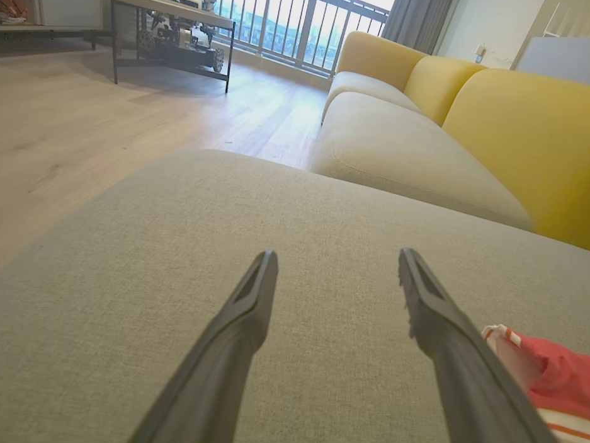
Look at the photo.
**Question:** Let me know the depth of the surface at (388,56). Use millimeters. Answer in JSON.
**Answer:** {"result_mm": 2583}

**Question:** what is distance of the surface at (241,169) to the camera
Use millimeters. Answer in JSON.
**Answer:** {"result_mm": 454}

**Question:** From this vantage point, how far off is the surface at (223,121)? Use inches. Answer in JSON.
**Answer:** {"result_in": 69.9}

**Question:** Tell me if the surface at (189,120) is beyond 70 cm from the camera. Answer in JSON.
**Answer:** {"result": true}

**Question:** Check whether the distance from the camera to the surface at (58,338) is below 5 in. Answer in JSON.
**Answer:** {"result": false}

